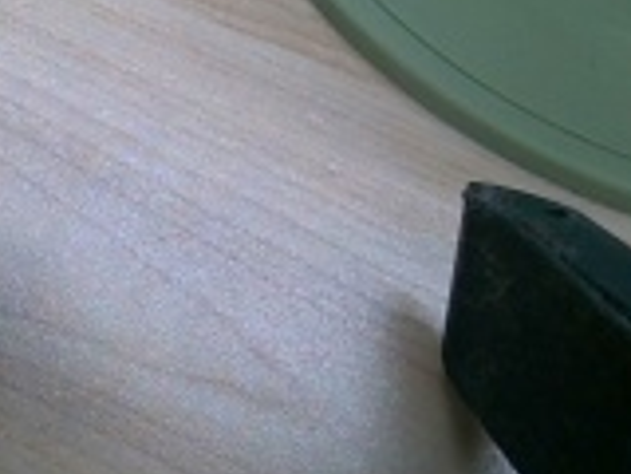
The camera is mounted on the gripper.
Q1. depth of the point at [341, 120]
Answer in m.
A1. 0.126 m.

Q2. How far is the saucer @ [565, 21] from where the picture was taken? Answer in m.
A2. 0.136 m.

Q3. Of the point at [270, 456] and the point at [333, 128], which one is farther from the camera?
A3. The point at [333, 128].

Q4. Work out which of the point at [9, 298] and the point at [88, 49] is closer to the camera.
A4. The point at [9, 298].

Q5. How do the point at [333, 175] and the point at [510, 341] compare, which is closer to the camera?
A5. The point at [510, 341].

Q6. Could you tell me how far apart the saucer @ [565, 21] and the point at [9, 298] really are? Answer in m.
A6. 0.090 m.

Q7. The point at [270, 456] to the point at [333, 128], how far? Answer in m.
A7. 0.048 m.

